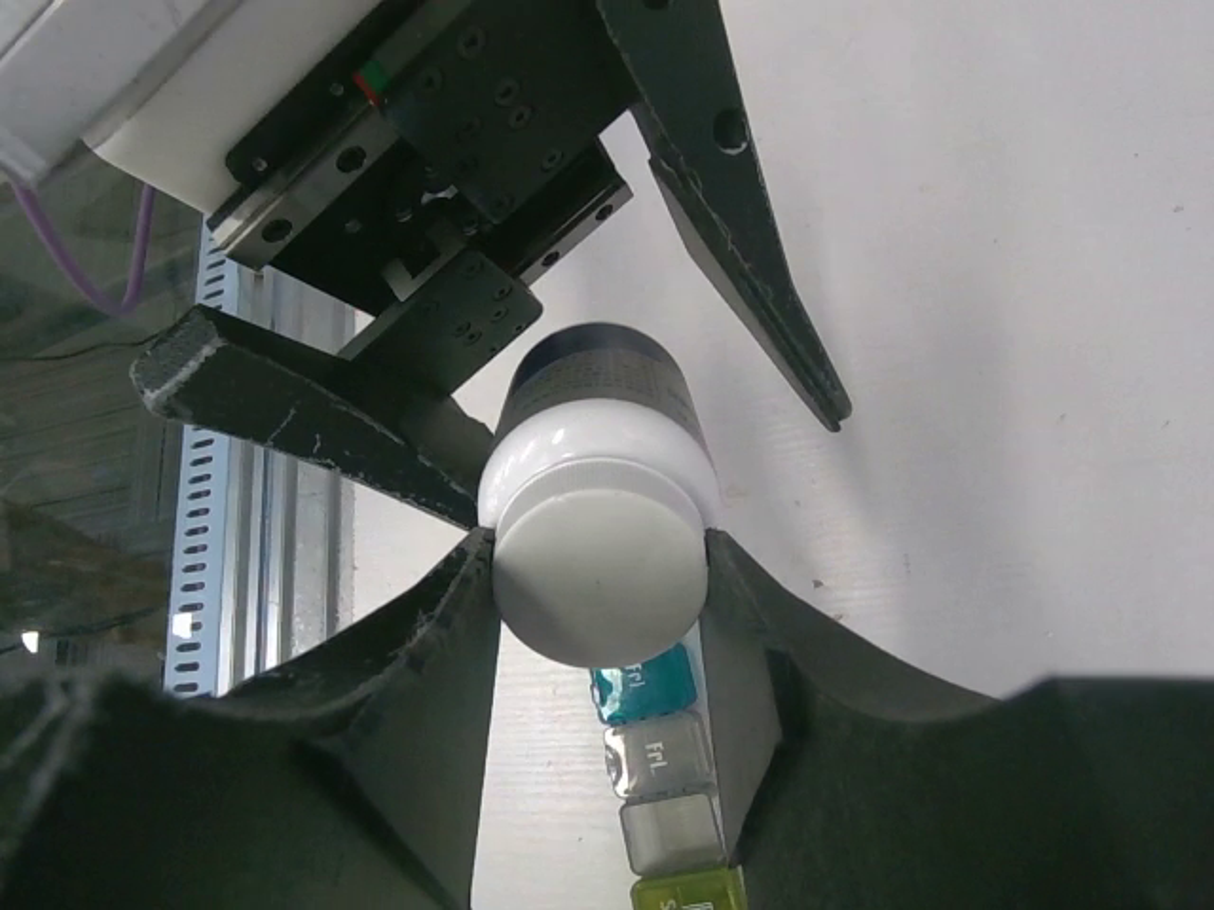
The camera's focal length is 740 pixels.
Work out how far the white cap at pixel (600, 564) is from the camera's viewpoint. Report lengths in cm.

13.0 cm.

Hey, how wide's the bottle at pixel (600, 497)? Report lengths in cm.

4.7 cm.

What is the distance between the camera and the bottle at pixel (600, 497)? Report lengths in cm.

12.6 cm.

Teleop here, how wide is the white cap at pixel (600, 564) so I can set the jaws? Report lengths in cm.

3.8 cm.

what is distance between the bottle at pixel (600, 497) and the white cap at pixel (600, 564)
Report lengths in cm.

1.3 cm.

